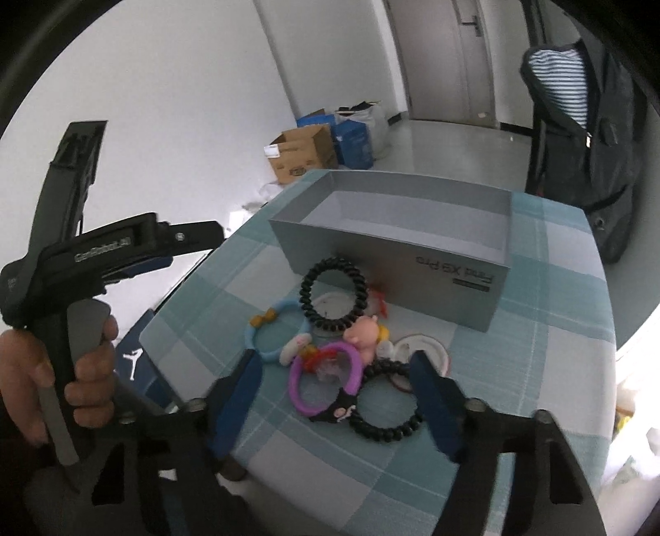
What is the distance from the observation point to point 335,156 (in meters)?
1.091

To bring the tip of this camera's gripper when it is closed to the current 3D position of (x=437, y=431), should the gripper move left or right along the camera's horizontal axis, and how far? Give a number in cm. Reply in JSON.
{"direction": "right", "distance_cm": 3.3}

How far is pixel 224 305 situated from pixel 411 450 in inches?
8.13

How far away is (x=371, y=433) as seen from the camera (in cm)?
12.4

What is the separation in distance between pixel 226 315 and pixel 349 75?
1852 millimetres

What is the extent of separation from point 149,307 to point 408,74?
2.604 metres

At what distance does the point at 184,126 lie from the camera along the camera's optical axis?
0.718 m

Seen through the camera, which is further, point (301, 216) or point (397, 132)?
point (397, 132)

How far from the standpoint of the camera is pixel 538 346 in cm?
13.2

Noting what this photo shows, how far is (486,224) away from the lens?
0.624 ft

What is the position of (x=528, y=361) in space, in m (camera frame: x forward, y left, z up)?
(0.129, -0.128, -0.050)

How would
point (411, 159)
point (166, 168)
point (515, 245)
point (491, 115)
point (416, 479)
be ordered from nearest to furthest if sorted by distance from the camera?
1. point (416, 479)
2. point (515, 245)
3. point (166, 168)
4. point (411, 159)
5. point (491, 115)

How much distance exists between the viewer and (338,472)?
0.117 metres

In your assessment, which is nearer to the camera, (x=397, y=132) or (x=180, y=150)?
(x=180, y=150)

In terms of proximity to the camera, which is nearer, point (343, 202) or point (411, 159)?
point (343, 202)

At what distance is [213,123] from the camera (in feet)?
2.652

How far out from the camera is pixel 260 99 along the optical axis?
3.000 feet

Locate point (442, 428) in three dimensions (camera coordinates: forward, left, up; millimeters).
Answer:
(69, -34, -47)

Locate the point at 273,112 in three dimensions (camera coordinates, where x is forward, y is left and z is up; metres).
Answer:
(1.003, 0.307, 0.842)

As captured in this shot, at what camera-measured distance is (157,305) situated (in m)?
0.880

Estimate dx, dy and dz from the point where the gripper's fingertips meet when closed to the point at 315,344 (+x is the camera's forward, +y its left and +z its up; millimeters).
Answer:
(55, 17, -6)

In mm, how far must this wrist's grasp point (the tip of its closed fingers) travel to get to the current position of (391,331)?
60

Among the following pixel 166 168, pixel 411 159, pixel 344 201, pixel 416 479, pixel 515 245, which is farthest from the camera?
pixel 411 159

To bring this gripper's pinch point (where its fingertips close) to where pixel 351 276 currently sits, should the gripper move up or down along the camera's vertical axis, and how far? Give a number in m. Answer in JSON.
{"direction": "up", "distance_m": 0.043}

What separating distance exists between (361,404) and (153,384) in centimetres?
72.1

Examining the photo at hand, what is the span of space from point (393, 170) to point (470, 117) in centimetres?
128.4

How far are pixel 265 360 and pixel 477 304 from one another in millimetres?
152
